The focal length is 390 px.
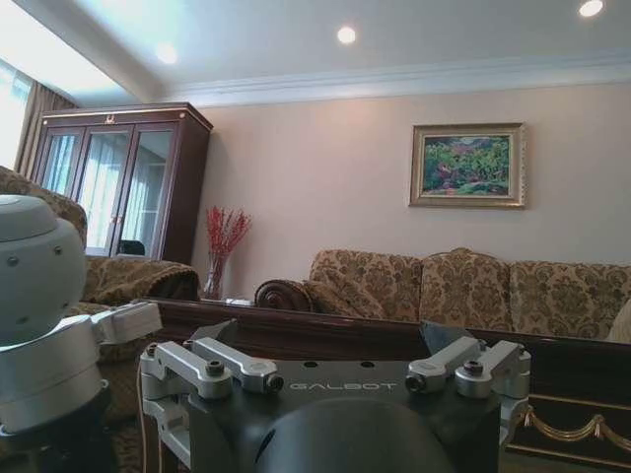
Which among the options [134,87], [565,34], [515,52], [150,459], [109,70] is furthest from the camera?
[134,87]

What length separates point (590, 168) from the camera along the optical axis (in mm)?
2656

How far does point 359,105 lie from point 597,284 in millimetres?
2118

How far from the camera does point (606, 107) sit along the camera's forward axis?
2708 mm

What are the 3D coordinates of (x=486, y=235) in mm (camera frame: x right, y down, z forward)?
(1259, -29, 2755)

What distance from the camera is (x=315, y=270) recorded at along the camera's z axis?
2.714 m

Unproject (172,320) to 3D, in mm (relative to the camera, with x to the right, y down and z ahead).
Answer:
(-323, 191, 901)

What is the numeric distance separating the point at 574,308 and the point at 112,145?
3641mm

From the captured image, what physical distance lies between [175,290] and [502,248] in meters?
2.194

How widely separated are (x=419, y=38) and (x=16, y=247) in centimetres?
314.6

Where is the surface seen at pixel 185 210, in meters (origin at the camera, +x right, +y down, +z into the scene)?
(-1.040, -0.240, 3.229)

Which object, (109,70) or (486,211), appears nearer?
(486,211)

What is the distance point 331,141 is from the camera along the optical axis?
3.224 meters

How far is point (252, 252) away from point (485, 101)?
217.7 centimetres

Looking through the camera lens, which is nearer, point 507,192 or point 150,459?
point 150,459

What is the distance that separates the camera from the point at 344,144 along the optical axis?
3187 millimetres

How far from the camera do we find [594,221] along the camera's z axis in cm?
258.3

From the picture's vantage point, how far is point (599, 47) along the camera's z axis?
107.46 inches

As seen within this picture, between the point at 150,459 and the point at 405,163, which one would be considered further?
the point at 405,163

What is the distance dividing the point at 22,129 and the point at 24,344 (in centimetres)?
410.0

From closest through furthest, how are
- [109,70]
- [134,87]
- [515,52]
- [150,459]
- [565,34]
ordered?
1. [150,459]
2. [565,34]
3. [515,52]
4. [109,70]
5. [134,87]

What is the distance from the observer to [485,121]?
291.6 cm

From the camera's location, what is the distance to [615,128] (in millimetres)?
2664
